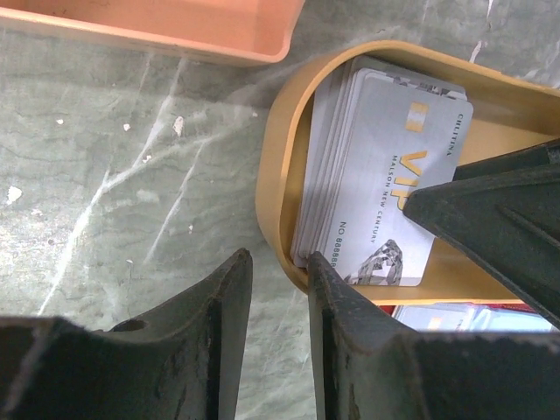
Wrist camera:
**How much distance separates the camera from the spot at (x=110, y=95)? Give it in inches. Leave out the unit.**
5.8

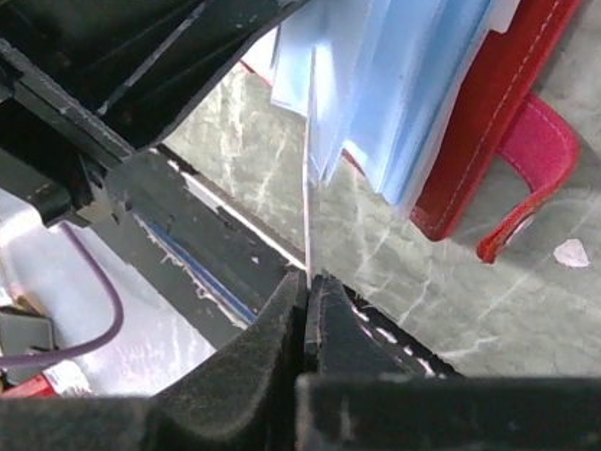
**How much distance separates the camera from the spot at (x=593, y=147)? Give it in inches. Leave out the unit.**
6.0

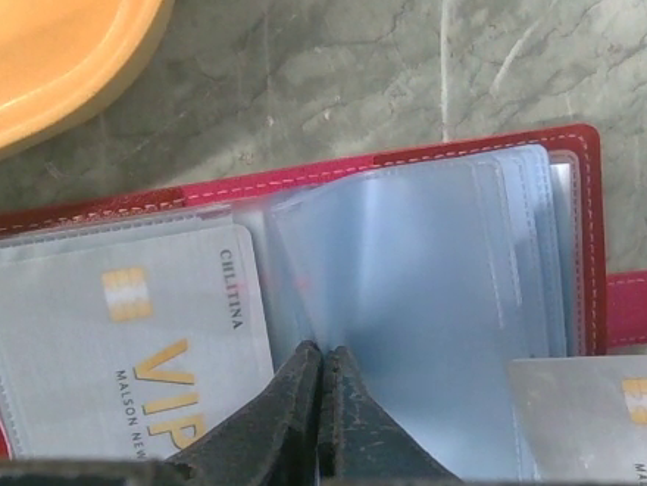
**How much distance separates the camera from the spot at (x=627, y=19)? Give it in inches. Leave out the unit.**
6.1

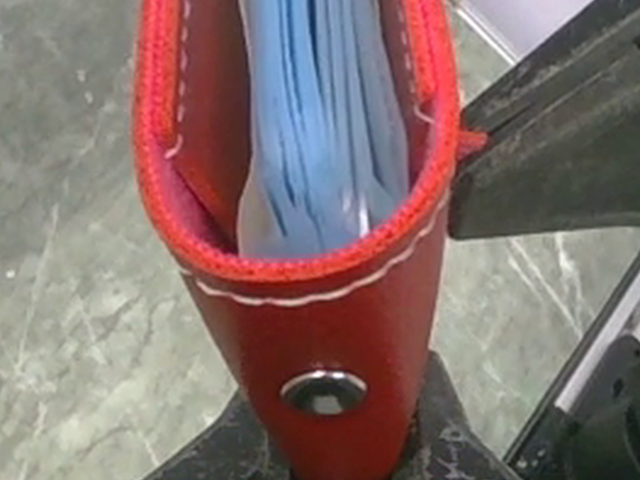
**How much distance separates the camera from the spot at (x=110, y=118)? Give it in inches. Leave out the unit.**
23.0

